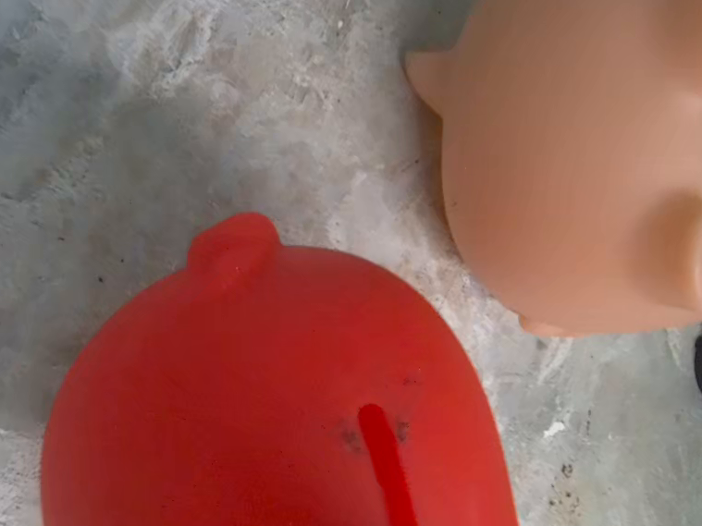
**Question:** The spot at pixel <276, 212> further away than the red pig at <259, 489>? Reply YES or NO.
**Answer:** YES

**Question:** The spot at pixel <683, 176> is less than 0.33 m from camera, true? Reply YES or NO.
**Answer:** YES

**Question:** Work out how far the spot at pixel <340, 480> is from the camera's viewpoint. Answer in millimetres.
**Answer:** Approximately 101 mm.

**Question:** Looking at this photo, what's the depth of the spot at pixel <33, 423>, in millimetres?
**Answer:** Its depth is about 165 mm.

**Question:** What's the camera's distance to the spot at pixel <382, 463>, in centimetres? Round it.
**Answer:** Roughly 10 cm from the viewpoint.

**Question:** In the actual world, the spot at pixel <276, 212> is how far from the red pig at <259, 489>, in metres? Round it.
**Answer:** Straight line: 0.12 m.

